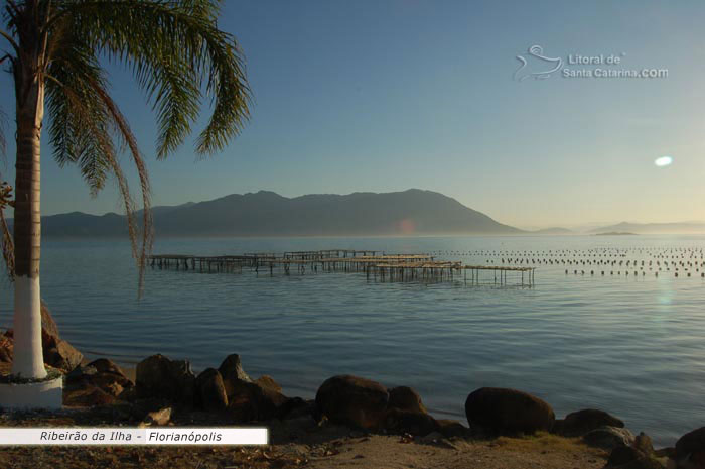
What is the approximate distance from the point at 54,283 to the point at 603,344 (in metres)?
44.6

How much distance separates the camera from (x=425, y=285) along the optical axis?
41.9 meters

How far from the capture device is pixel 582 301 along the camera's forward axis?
1240 inches

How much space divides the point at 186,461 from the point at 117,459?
0.70 meters

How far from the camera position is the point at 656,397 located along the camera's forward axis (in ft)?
38.5

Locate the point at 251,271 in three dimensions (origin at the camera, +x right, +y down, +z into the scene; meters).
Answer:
(-11.66, 4.29, 60.12)

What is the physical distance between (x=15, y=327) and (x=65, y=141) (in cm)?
460

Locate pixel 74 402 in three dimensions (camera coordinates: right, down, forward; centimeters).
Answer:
(-431, 260, 808)

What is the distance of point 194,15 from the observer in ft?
24.2

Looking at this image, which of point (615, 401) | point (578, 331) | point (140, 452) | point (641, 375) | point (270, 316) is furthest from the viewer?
point (270, 316)

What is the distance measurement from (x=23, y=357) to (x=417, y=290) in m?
32.2

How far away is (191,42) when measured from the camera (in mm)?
7348

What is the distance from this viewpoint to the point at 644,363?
49.2 feet

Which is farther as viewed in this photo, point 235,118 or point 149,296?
point 149,296

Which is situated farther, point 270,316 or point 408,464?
point 270,316

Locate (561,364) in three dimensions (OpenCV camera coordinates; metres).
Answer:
(5.90, 3.67, 14.73)

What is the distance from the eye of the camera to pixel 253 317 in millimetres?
24781

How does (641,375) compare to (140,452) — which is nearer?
(140,452)

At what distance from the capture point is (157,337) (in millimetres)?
19641

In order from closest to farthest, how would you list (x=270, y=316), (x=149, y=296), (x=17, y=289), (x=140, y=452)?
(x=140, y=452) → (x=17, y=289) → (x=270, y=316) → (x=149, y=296)

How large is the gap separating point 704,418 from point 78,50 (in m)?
13.5

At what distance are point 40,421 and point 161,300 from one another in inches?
1073

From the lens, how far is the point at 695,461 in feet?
19.5
